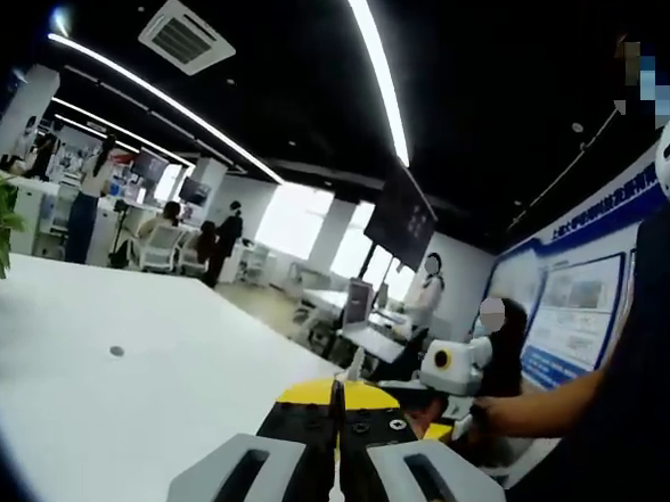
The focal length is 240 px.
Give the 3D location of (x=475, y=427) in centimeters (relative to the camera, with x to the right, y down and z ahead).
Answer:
(17.1, 21.2, 19.6)

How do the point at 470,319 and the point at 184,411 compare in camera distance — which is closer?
the point at 184,411

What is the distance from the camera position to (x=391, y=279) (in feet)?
12.746

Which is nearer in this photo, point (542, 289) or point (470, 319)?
point (542, 289)

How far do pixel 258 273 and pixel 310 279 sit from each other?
977 mm

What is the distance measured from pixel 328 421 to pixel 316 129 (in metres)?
3.517

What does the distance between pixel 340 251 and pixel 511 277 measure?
2999 millimetres

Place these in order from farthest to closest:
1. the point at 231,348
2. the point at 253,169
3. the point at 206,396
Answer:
the point at 253,169
the point at 231,348
the point at 206,396

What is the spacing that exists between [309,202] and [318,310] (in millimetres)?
3222

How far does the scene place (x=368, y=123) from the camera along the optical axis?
101.69 inches

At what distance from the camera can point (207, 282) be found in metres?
2.940

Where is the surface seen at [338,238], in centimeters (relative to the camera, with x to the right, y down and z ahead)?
(7.6, -23.8, 461.7)

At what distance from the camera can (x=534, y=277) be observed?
1.884 metres

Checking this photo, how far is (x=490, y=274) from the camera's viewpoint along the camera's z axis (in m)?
3.458

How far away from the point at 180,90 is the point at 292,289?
13.322 ft

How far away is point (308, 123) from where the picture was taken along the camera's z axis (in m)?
2.987

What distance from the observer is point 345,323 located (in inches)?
38.79

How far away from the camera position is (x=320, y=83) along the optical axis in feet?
6.951

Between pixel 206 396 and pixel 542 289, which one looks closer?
pixel 206 396

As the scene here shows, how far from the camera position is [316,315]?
2.225 meters

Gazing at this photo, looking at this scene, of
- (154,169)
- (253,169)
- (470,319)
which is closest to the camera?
(154,169)

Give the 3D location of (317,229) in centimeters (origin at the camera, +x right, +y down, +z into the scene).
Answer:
(-35.0, -42.9, 478.2)

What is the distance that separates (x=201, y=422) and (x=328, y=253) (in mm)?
4287
